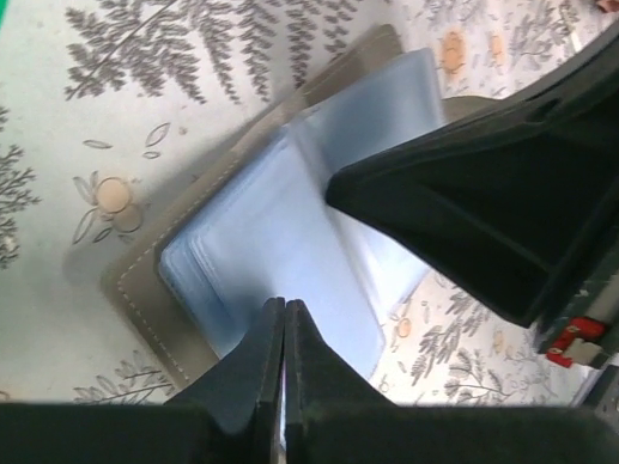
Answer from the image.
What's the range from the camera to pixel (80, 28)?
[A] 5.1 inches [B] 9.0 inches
A
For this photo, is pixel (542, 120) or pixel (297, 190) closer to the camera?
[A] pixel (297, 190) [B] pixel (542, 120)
B
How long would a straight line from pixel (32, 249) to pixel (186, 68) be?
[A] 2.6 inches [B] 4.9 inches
A
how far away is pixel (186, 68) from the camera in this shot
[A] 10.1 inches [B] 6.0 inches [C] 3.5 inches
B
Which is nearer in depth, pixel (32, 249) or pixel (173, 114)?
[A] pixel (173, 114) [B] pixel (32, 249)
B
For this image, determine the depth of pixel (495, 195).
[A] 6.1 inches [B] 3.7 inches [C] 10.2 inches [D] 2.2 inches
A
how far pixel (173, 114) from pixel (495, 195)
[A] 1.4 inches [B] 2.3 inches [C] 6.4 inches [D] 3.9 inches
D
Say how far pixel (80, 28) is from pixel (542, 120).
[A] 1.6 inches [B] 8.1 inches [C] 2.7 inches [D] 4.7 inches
D
